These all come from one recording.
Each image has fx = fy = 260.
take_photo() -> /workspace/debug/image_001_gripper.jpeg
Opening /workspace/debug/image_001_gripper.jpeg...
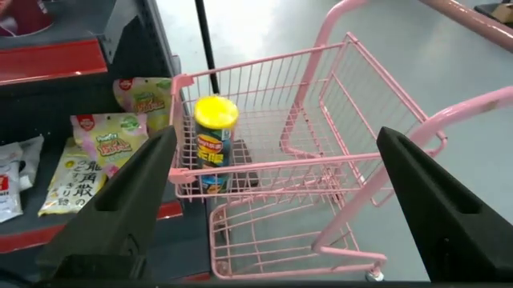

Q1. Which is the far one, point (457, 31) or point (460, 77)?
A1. point (457, 31)

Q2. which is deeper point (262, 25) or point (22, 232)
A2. point (262, 25)

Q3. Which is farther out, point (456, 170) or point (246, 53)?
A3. point (246, 53)

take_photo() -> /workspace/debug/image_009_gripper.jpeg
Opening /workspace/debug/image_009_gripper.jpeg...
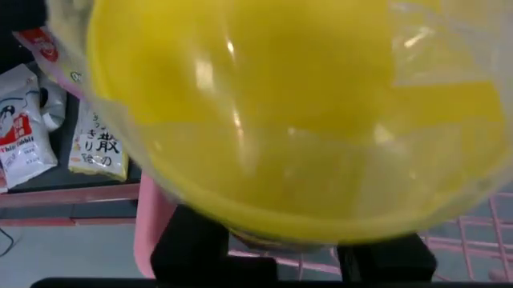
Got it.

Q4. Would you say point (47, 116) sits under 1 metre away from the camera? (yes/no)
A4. yes

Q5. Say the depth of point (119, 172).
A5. 0.43 metres

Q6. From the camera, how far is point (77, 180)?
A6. 0.46 metres

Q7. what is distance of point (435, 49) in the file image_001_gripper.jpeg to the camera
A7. 2.18 metres

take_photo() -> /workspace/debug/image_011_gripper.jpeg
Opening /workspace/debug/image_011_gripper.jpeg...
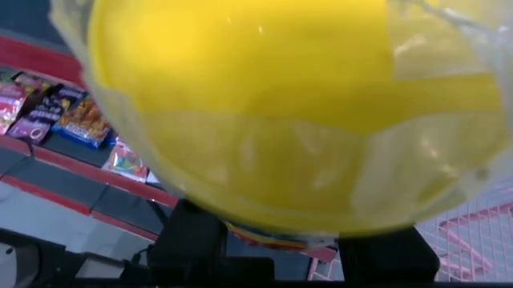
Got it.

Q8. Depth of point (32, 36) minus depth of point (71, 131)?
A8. -0.38 metres

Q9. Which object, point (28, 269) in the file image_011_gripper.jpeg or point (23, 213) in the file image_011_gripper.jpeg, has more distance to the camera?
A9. point (23, 213) in the file image_011_gripper.jpeg

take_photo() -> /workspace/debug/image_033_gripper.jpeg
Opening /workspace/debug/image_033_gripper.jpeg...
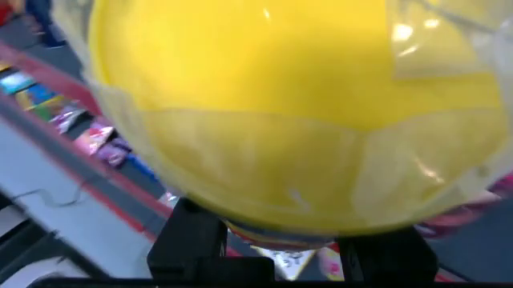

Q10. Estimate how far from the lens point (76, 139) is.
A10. 0.95 metres

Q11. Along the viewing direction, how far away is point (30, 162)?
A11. 1.41 metres

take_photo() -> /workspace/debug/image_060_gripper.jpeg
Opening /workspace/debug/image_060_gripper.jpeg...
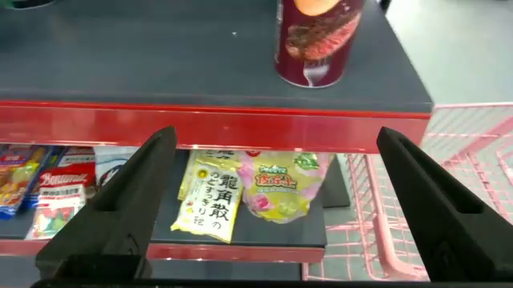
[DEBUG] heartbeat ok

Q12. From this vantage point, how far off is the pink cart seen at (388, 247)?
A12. 0.35 metres

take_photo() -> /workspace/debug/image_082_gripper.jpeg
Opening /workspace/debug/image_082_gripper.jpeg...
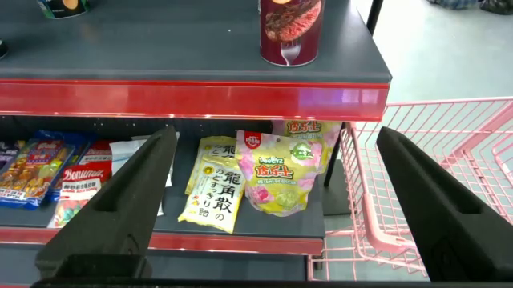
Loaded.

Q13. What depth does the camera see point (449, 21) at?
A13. 2.39 metres

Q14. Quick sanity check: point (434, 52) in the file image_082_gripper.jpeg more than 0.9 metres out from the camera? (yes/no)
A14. yes

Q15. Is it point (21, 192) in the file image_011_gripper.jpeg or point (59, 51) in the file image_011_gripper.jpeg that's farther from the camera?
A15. point (21, 192) in the file image_011_gripper.jpeg

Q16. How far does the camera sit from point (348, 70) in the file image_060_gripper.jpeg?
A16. 0.25 metres

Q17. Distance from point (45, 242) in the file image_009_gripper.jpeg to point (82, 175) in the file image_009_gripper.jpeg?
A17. 0.94 metres

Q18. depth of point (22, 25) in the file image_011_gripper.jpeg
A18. 0.36 metres

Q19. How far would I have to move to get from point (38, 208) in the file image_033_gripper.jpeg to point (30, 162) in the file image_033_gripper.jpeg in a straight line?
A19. 0.28 metres

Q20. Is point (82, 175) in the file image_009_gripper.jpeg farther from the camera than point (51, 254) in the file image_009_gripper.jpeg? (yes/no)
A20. no

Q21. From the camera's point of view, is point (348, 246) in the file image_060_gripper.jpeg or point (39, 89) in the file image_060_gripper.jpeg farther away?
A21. point (348, 246) in the file image_060_gripper.jpeg

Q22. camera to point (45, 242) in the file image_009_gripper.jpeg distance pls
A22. 1.11 metres

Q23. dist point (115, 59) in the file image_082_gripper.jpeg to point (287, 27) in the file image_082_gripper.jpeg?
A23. 0.20 metres

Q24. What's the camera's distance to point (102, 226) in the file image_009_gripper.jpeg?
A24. 1.02 metres

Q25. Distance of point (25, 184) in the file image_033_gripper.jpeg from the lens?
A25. 1.34 metres

